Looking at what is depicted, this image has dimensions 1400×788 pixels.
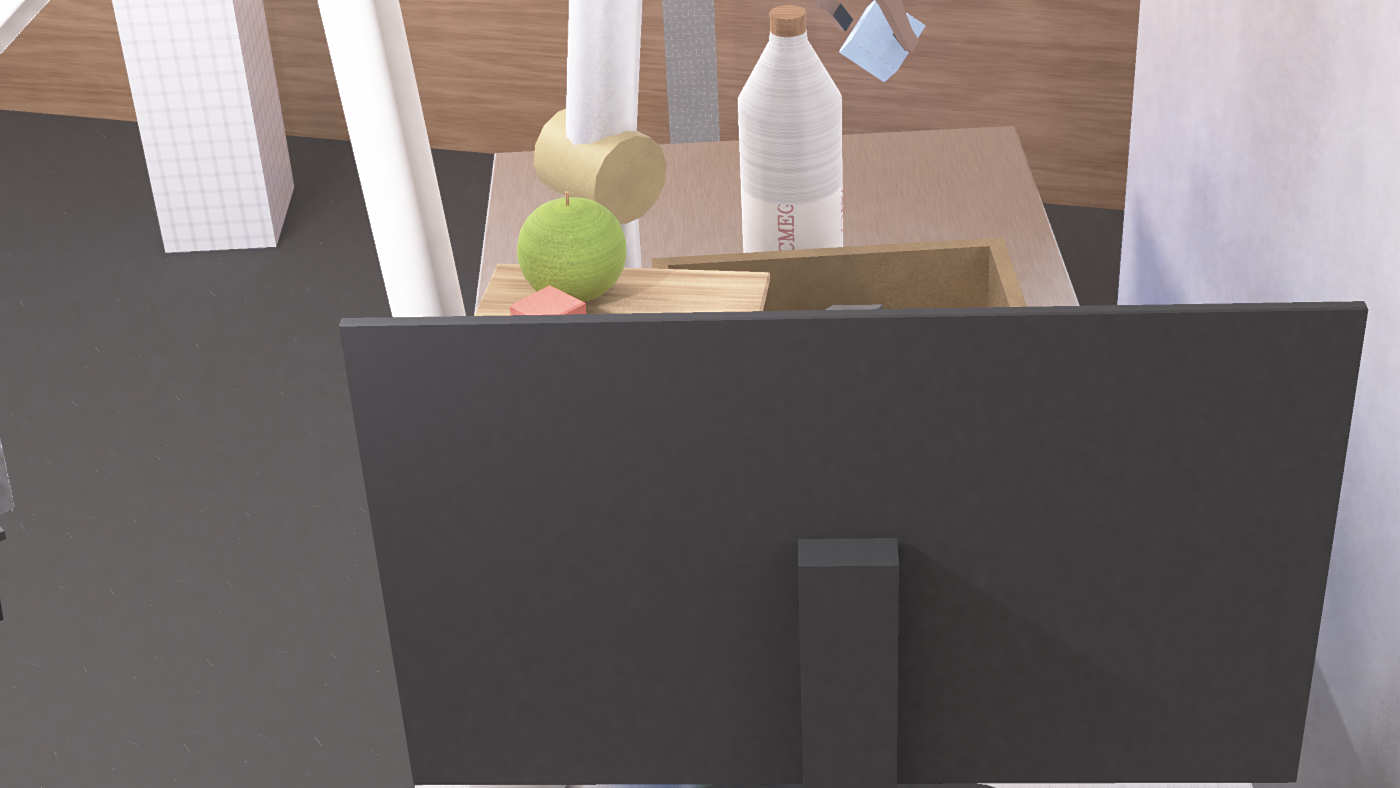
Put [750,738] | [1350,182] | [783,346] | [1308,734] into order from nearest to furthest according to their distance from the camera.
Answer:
[783,346]
[750,738]
[1350,182]
[1308,734]

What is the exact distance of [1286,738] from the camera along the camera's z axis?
1.215 m

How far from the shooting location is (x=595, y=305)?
143.8 cm

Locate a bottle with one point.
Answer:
(790, 144)

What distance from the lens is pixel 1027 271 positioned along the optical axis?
1.946 meters

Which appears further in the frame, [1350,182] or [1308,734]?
[1308,734]

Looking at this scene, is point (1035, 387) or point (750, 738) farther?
point (750, 738)

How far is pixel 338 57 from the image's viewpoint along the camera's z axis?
1.082 m

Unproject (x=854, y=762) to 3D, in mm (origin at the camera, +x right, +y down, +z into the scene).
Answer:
(90, 215, 1204)

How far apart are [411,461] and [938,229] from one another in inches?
39.12

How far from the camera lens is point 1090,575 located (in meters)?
1.155

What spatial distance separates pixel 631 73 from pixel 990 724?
0.720m

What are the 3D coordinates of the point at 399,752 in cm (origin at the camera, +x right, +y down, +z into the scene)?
(-40.1, 47.9, 275.3)

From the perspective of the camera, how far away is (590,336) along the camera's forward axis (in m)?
1.083

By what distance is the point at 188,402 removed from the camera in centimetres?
350.9

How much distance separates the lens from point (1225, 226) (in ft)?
6.080

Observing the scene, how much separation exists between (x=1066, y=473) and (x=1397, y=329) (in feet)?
1.359

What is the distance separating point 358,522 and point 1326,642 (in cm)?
188.2
